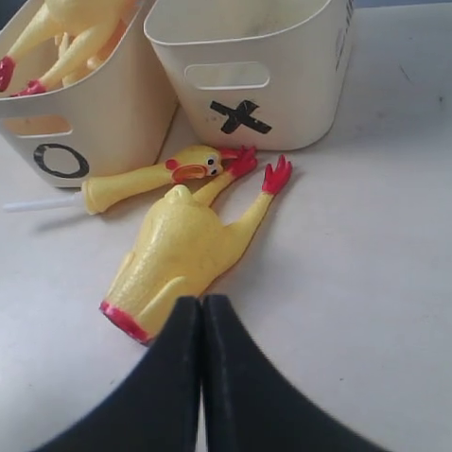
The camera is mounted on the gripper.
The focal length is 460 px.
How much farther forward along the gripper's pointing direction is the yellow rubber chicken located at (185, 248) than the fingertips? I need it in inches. 9.1 inches
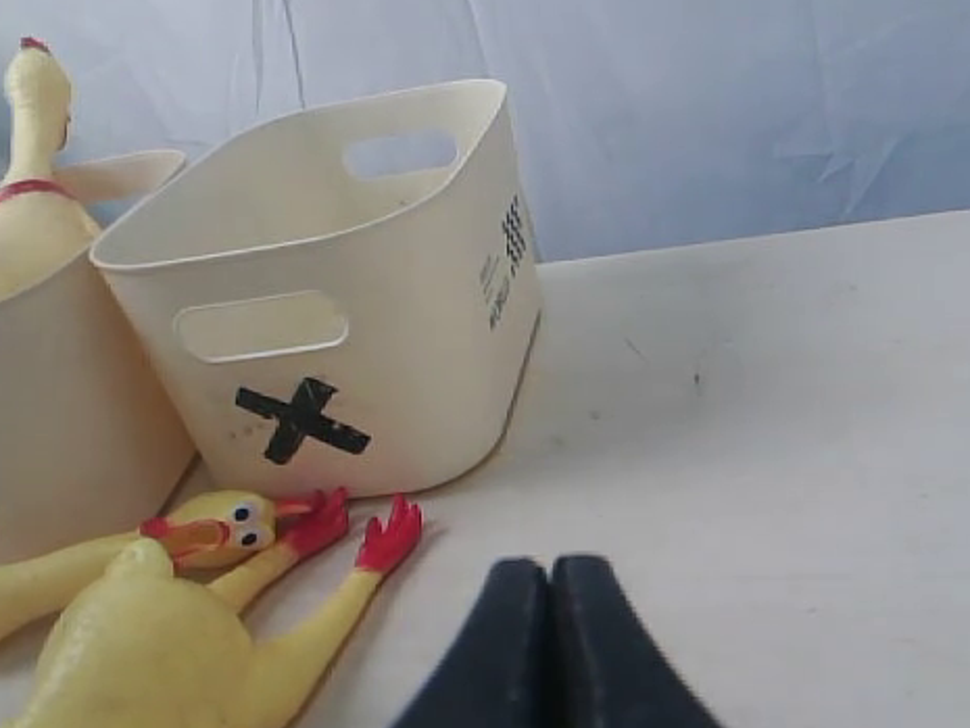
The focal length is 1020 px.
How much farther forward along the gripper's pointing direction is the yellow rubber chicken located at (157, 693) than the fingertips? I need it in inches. 7.0 inches
